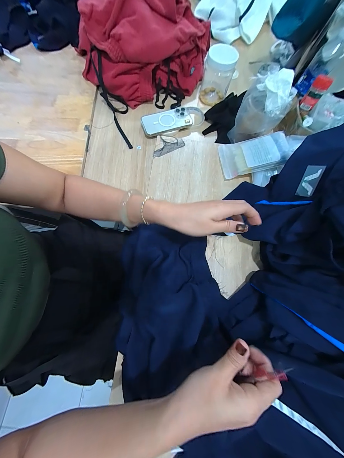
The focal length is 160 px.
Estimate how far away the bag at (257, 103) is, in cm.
40.8
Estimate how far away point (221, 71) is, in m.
0.47
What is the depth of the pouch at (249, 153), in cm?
43.0
